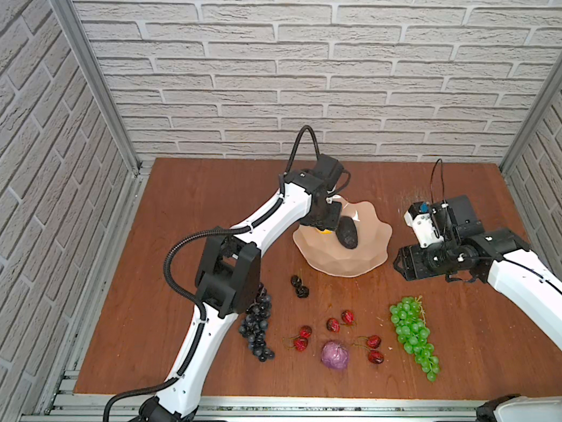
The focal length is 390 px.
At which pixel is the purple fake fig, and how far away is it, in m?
(335, 356), 0.818 m
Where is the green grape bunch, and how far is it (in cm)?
(408, 315), 88.4 cm
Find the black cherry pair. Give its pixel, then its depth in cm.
(301, 292), 94.1 cm
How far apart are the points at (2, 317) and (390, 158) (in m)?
1.07
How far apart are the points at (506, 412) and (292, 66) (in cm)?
88.2
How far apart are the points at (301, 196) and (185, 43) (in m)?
0.55
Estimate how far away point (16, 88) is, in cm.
75.1
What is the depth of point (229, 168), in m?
1.23
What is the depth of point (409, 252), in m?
0.75
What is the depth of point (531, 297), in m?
0.52
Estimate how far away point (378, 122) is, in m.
1.18
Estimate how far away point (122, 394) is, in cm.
67.6
